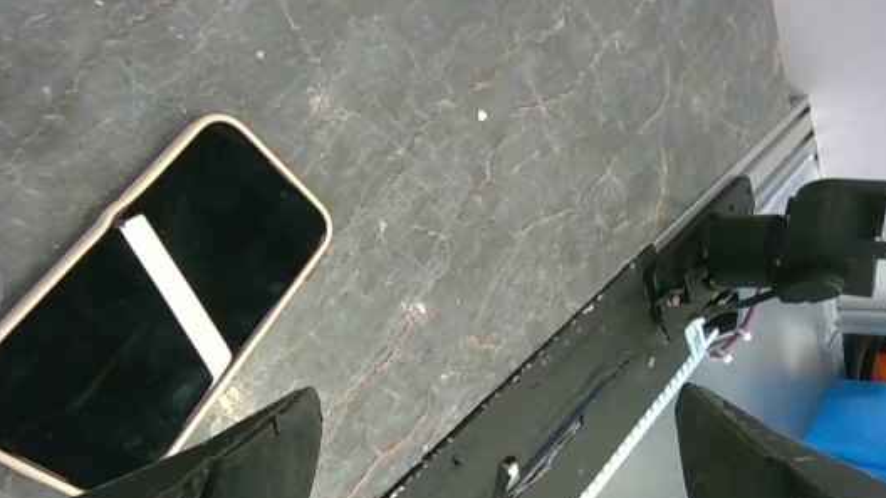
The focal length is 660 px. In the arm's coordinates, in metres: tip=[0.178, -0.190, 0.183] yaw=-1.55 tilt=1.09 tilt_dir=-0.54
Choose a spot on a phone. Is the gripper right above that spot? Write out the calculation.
Phone: pixel (94, 379)
Where the gripper would land: (211, 349)
Error right in the picture ≈ -0.042 m
Error up in the picture ≈ -0.009 m
Picture right, in the arm's axes = (cos(yaw), sin(yaw)) = (cos(-1.55), sin(-1.55)) = (0.021, -1.000)
Picture up, in the arm's axes = (-sin(yaw), cos(yaw)) = (1.000, 0.021)
Move = error right × picture right + error up × picture up = -0.042 × (0.021, -1.000) + (-0.009) × (1.000, 0.021) = (-0.010, 0.042) m
Goal = tip + move = (0.178, -0.190) + (-0.010, 0.042) = (0.168, -0.148) m
Length of the move = √((-0.010)² + 0.042²) = 0.043 m
Lined up (within 0.02 m)? 0.043 ≥ 0.02, so no
